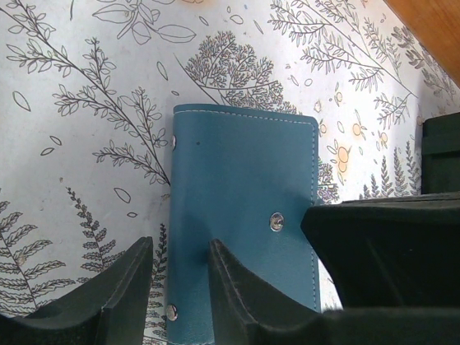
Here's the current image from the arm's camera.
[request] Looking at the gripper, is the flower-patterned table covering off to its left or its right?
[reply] Easy: left.
